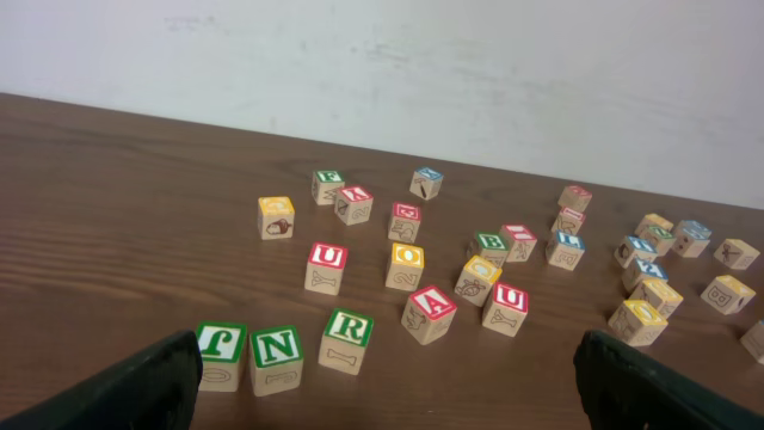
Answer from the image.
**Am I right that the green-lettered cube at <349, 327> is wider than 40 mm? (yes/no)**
no

